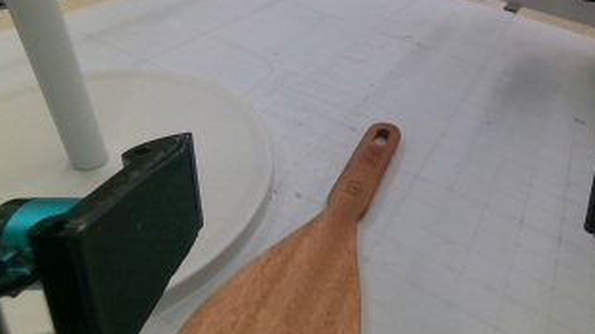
Query: Find the depth of the handle seen at column 352, row 190. (Unit: metres) Answer in JSON.
Result: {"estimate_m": 0.249}
Query: How broad is the handle seen at column 352, row 190? (Unit: metres) Answer in JSON.
Result: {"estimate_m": 0.024}
Query: distance from camera to the spatula seen at column 282, row 310? (Unit: metres) Answer in JSON.
Result: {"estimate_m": 0.188}
